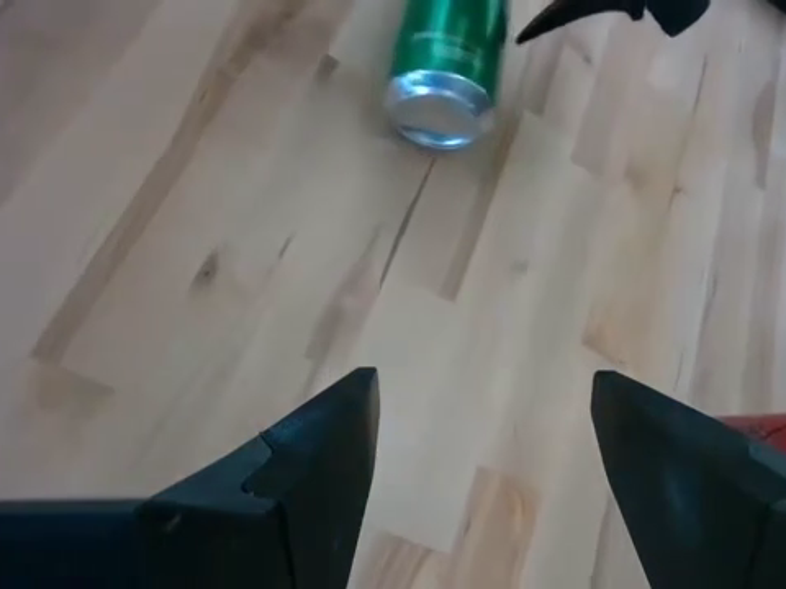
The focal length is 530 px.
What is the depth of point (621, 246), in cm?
36.9
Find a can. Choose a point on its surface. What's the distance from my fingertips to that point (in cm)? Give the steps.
Where the fingertips would meet: pixel (487, 392), depth ≈ 11.0 cm
Can: pixel (439, 100), depth ≈ 29.6 cm
Ahead = object depth - fingertip depth = 29.6 - 11.0 = 18.6 cm
Right of the fingertips ≈ -0.9 cm
Down from the fingertips ≈ -13.0 cm
Distance = √(ahead² + right² + down²) = √(18.6² + (-0.9)² + (-13.0)²) = 22.7 cm
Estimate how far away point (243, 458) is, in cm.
6.7
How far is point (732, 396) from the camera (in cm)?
37.2
